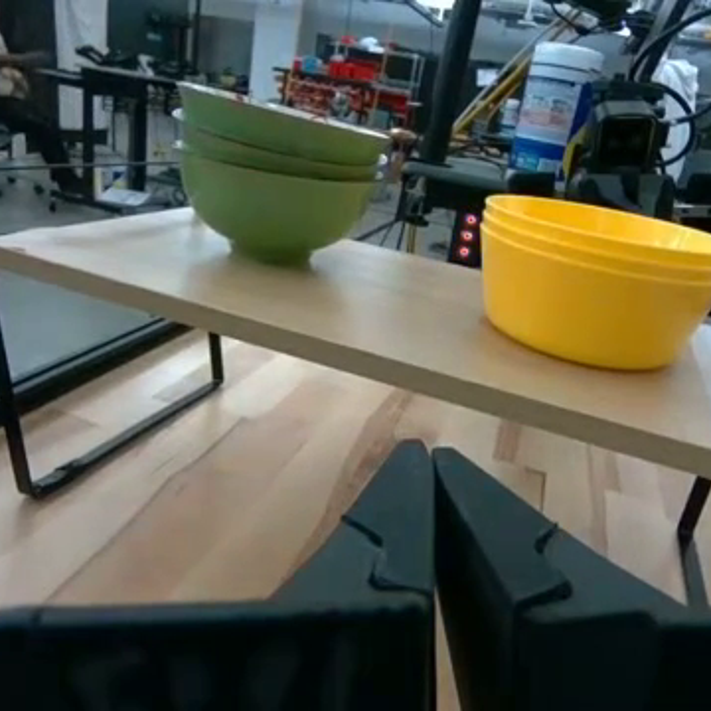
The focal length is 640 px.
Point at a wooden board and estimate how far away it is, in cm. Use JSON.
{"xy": [376, 313], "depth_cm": 32.5}
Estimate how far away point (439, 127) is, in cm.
115.6
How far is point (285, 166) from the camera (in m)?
0.334
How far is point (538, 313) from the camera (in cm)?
28.8
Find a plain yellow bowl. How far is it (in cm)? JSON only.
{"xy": [599, 316], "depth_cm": 27.2}
